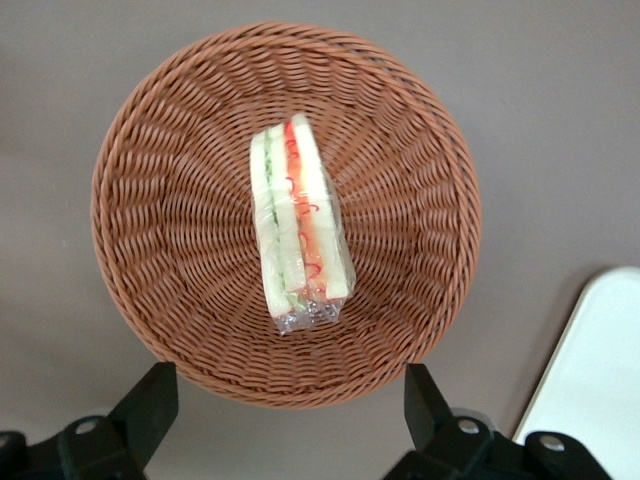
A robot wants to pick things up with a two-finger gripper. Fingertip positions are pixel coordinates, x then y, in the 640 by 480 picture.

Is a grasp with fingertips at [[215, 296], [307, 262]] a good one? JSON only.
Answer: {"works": false, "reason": "finger_hits_object"}

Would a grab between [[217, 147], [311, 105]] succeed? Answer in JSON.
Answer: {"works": false, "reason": "slips"}

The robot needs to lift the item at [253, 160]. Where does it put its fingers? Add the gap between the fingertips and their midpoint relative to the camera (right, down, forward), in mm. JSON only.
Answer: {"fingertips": [[254, 259], [347, 222]], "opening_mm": 64, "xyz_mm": [-14, -2, 244]}

